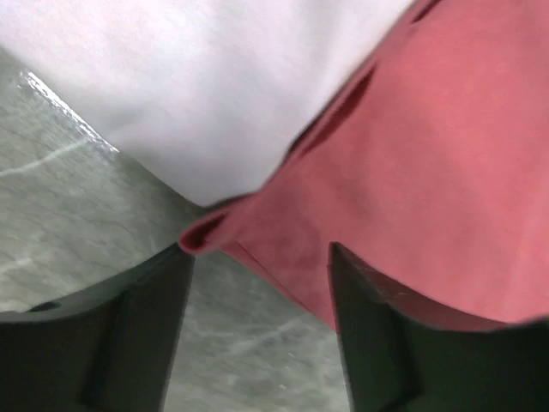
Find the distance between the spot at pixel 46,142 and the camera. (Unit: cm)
about 13.1cm
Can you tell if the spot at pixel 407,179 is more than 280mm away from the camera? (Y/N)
N
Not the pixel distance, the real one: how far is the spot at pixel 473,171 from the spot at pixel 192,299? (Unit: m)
about 0.166m
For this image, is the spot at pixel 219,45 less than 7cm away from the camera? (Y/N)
N
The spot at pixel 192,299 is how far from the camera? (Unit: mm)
about 172mm
